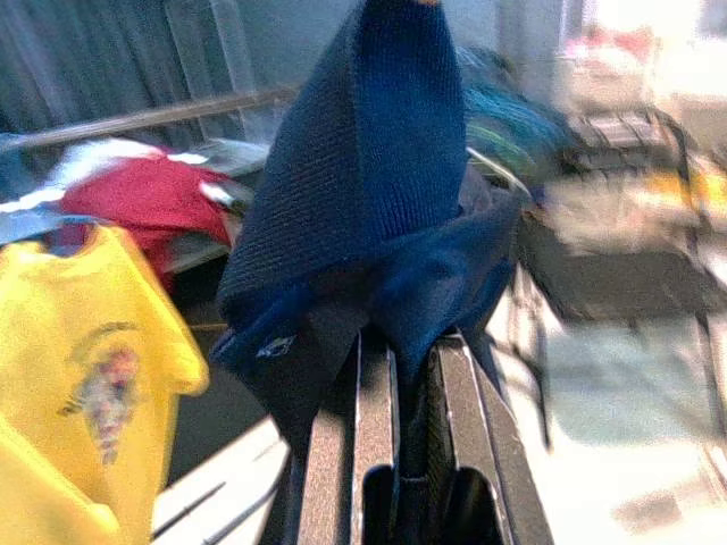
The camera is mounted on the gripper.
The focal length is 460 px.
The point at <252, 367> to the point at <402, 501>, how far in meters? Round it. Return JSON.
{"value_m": 0.06}
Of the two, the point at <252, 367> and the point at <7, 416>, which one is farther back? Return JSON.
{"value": "point at <7, 416>"}
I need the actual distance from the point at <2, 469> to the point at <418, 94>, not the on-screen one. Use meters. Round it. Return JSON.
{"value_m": 0.44}
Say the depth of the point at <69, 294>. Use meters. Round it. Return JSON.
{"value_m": 0.47}
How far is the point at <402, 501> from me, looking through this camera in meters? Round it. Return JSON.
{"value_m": 0.07}
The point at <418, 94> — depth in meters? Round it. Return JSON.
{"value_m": 0.09}
